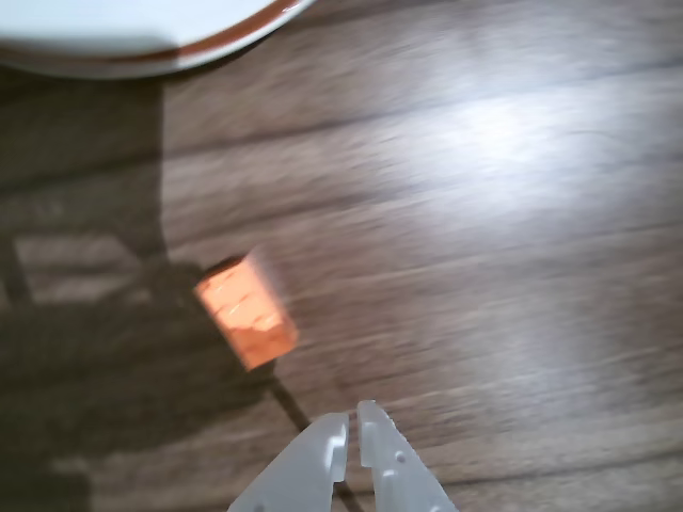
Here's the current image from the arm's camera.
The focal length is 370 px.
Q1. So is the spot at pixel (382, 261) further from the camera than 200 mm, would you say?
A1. no

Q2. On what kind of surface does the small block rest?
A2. The small block rests on a surface with a wood-grain appearance.

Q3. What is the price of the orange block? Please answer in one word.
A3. Unknown

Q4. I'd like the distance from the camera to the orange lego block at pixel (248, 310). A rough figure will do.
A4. It's about 120 mm away.

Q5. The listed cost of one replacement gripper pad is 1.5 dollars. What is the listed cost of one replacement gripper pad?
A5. The listed cost of one replacement gripper pad is 1.5 dollars.

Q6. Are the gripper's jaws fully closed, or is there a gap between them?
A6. There is a narrow gap between the gripper's jaws.

